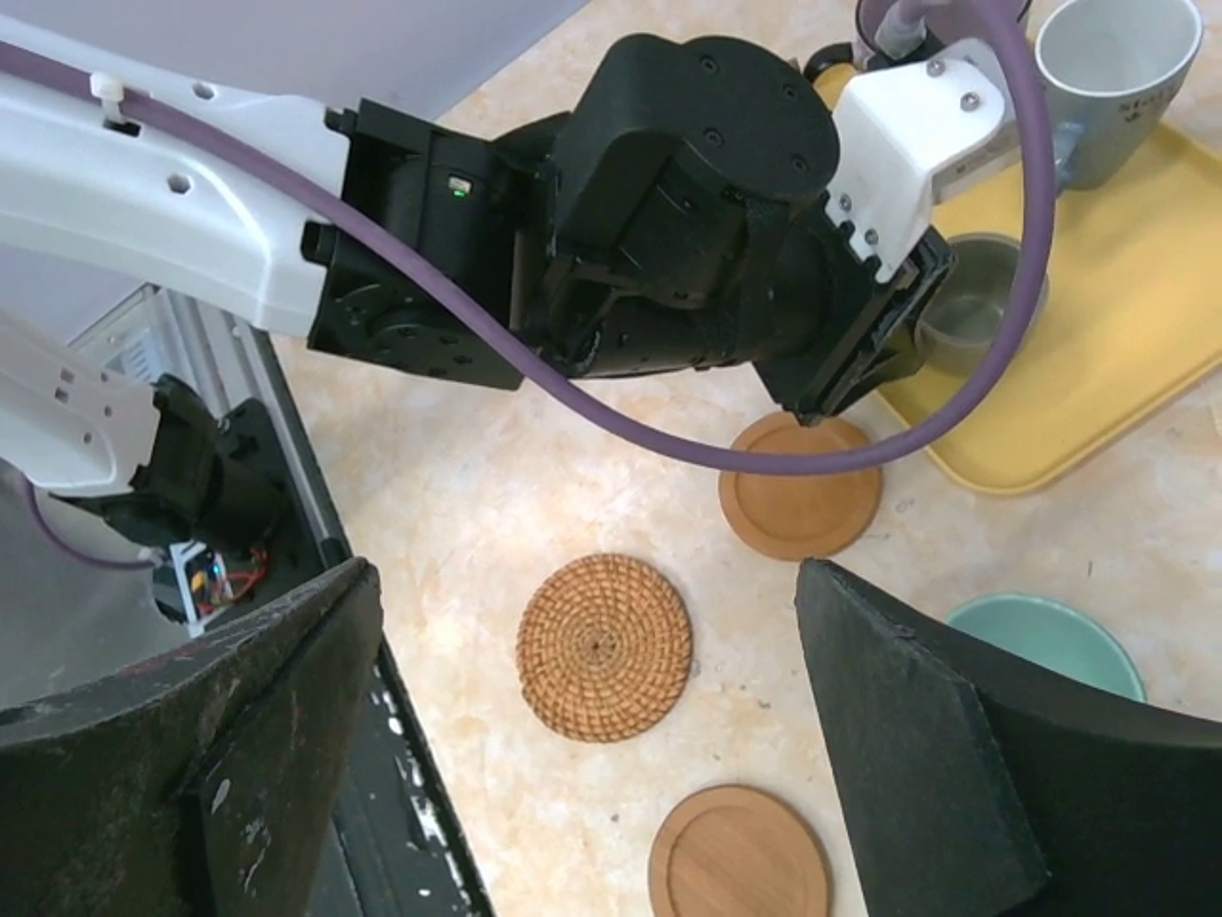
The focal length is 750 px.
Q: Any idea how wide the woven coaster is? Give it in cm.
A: ~10.8 centimetres.
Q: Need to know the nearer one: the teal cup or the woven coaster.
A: The teal cup.
